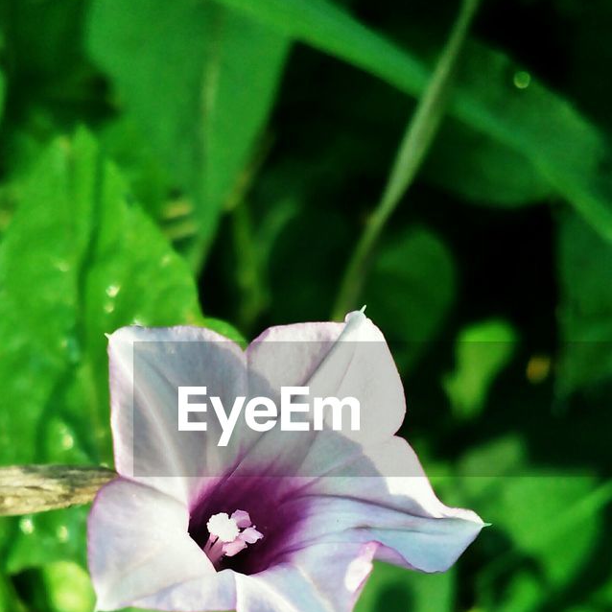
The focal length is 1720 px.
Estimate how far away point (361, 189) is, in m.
0.158
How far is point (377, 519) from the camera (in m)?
0.103
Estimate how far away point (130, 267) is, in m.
0.120
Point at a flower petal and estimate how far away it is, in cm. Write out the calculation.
Location: (387, 512)
Endpoints: (303, 495), (480, 529)
Apparent size = √((480 − 303)² + (529 − 495)²) = 180 px
True size ≈ 1.1 cm
Distance = focal length × true size / apparent size = 1720 × 1.1 / 180 = 10.5 cm
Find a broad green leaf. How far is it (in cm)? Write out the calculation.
Location: (59, 324)
Endpoints: (15, 563), (93, 140)
Apparent size = √((93 − 15)² + (563 − 140)²) = 430 px
True size ≈ 3.1 cm
Distance = focal length × true size / apparent size = 1720 × 3.1 / 430 = 12.4 cm
